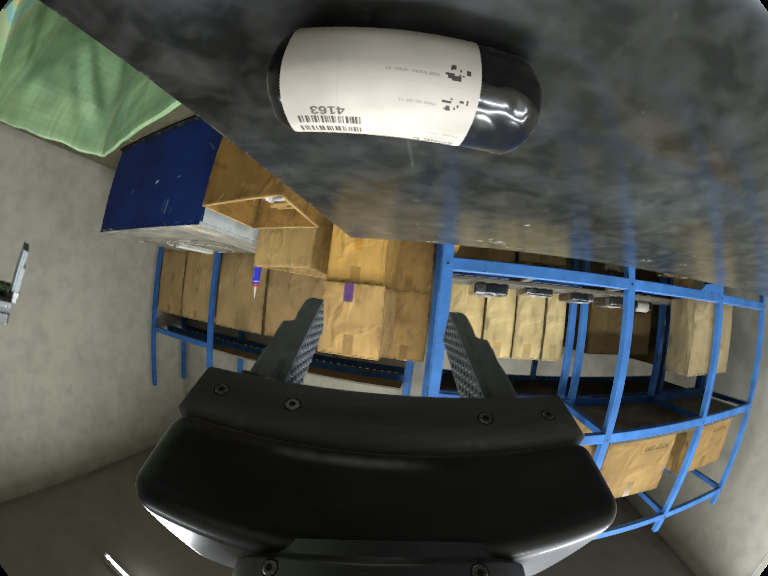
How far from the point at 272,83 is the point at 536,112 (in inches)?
5.47

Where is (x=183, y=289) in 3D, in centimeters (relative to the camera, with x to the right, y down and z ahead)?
(-203.4, 1.5, 240.3)

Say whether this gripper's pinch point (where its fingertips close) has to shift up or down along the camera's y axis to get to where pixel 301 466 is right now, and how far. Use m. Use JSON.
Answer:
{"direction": "down", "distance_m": 0.017}

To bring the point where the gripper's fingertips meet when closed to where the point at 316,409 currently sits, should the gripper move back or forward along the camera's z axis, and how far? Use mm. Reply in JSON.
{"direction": "back", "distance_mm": 97}

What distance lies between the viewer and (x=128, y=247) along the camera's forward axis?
6.736 feet

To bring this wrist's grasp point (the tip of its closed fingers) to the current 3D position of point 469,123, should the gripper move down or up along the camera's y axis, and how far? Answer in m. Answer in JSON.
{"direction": "up", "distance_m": 0.105}

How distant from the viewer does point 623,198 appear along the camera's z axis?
26.5 centimetres

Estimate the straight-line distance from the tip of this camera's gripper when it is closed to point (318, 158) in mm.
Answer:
239

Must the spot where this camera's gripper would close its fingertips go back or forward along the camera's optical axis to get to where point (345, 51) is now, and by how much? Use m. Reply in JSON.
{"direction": "back", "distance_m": 0.057}

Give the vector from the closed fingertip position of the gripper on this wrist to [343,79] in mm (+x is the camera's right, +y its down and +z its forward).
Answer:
(-20, -120, -51)

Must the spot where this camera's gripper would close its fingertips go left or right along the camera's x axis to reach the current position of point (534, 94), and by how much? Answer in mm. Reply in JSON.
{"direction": "right", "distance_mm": 79}

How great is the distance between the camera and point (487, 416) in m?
0.067

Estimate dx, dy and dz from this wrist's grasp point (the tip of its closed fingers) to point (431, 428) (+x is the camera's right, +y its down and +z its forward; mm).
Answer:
(11, 15, -99)

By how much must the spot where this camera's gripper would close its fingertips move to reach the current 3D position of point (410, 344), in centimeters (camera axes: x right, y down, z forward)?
(16.2, 32.7, 155.8)

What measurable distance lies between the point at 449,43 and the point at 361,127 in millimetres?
69

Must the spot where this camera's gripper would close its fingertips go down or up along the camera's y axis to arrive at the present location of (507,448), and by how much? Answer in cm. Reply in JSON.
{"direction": "down", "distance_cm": 2.0}

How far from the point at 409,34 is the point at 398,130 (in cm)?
5.7

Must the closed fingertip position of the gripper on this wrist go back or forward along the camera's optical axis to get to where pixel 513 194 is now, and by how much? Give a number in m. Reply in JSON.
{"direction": "forward", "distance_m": 0.181}

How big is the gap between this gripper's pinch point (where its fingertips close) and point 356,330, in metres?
1.109

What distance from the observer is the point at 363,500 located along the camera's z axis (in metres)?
0.043
